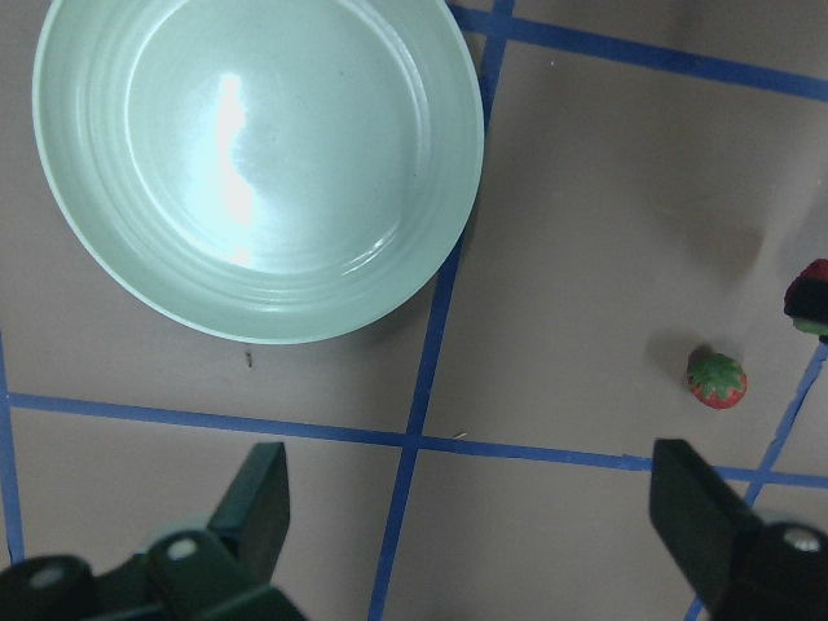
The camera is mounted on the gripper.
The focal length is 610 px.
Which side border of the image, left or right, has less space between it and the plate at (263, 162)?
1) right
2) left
2
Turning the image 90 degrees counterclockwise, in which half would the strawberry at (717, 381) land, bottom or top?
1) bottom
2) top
2
